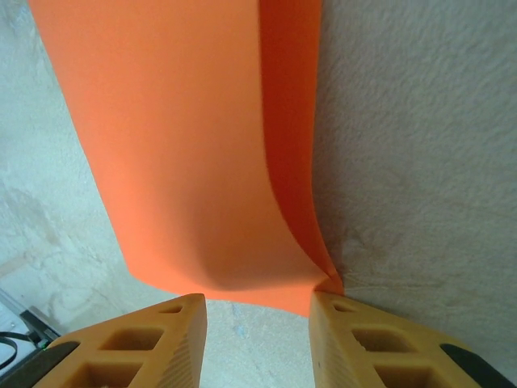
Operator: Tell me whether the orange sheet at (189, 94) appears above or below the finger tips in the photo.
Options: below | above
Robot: above
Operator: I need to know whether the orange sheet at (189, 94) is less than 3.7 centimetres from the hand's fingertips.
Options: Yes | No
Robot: No
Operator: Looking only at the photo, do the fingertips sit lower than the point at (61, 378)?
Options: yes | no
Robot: no
